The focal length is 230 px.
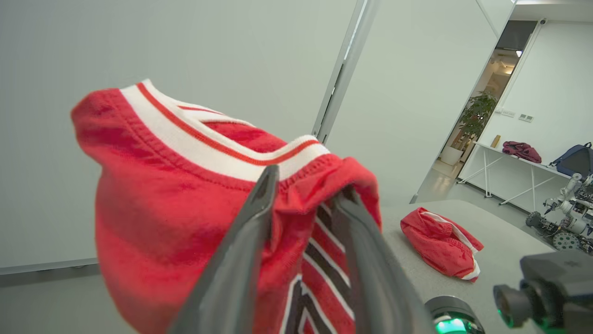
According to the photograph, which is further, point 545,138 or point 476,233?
point 545,138

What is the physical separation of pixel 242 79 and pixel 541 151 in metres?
5.113

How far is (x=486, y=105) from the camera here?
417.2 centimetres

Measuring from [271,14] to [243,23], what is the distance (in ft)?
0.244

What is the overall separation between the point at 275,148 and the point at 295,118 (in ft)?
2.061

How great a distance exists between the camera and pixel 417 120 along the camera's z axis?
3.641ft

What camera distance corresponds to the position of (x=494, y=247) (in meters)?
0.720

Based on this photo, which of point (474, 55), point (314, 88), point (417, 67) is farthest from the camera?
point (474, 55)

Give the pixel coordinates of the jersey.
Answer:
[176,204]

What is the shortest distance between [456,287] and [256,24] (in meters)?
0.753

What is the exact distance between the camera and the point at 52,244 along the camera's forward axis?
0.544 meters

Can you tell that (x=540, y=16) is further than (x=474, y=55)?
Yes

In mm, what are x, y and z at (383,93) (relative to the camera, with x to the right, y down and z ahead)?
(340, -330, 898)

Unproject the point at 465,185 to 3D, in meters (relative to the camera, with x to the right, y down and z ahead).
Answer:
(3.200, 0.183, 4.234)

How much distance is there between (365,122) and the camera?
92.4 cm

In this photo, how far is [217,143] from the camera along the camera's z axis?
0.124m

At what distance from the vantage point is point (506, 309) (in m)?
0.103

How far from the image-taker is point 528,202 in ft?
11.401
